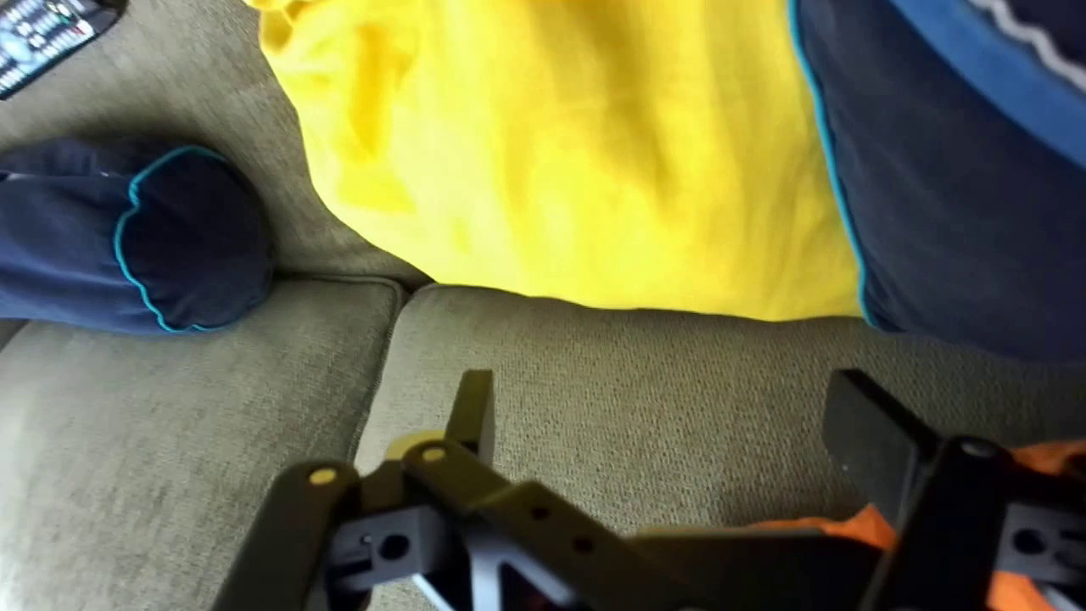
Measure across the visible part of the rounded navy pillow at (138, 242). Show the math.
Physical size ~ 16.9 cm
Edges: (138, 135), (138, 333)
Size in the image = 333 - 135 = 198 px
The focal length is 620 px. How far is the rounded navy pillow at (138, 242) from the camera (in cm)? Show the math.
Depth = focal length * physical size / size in the image = 620 * 16.9 / 198 = 52.9 cm
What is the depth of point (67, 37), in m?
0.492
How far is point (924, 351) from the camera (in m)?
0.339
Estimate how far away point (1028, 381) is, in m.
0.314
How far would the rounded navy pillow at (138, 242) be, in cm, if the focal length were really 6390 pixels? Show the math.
Depth = focal length * physical size / size in the image = 6390 * 16.9 / 198 = 545.4 cm
